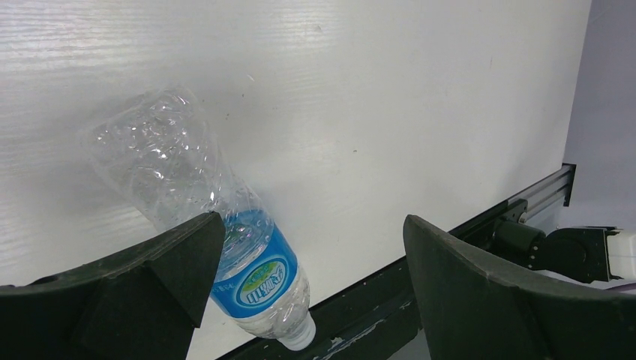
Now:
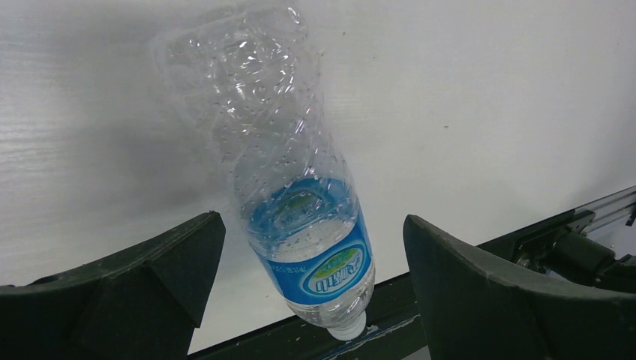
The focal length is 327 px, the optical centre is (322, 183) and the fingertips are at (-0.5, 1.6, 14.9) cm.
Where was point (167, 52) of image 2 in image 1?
[89, 139]
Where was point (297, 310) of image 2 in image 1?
[244, 326]
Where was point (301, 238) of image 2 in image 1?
[224, 259]
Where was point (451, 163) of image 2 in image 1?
[369, 179]
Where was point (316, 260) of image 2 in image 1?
[240, 276]
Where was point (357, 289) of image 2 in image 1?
[288, 297]
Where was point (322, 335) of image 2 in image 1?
[285, 353]
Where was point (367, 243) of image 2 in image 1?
[290, 256]
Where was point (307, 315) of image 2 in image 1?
[251, 328]
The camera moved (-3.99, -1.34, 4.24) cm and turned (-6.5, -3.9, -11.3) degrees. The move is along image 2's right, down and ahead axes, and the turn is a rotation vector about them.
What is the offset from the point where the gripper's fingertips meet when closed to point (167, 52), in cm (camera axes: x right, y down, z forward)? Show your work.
Same point in image 1: (89, 139)
Lens distortion: small
Without the rotation = (89, 139) rotated by (6.5, 3.9, 11.3) degrees = (131, 61)
Disparity in x = 131 - 167 = -36 px
Pixels from centre = 131 - 322 = -191 px
Depth = (focal length * move right - pixels from centre * move ahead) / disparity = (327 * (-3.99) - (-191) * 4.24) / (-36) = (-1304.73 - (-809.84)) / (-36) = -494.89 / (-36) = 13.7 cm
Right of the camera = (x - centre x) * depth / focal length = (167 - 322) * 13.7 / 327 = -6.5 cm
Down from the camera = (y - centre y) * depth / focal length = (52 - 183) * 13.7 / 327 = -5.5 cm
Offset = (right, down, depth) - fingertips = (-6.5, -5.5, 13.7) - (-0.5, 1.6, 14.9) = (-6.0, -7.1, -1.2) cm
Between the fingers? no
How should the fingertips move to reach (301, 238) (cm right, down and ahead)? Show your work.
Same point in image 1: (224, 259)
Lens distortion: small
Without the rotation = (224, 259) rotated by (6.5, 3.9, 11.3) degrees = (240, 202)
Disparity in x = 240 - 301 = -61 px
Pixels from centre = 240 - 322 = -82 px
Depth = (focal length * move right - pixels from centre * move ahead) / disparity = (327 * (-3.99) - (-82) * 4.24) / (-61) = (-1304.73 - (-347.68)) / (-61) = -957.05 / (-61) = 15.7 cm
Right of the camera = (x - centre x) * depth / focal length = (301 - 322) * 15.7 / 327 = -1.0 cm
Down from the camera = (y - centre y) * depth / focal length = (238 - 183) * 15.7 / 327 = 2.6 cm
Offset = (right, down, depth) - fingertips = (-1.0, 2.6, 15.7) - (-0.5, 1.6, 14.9) = (-0.5, 1.0, 0.8) cm
Between the fingers? maybe
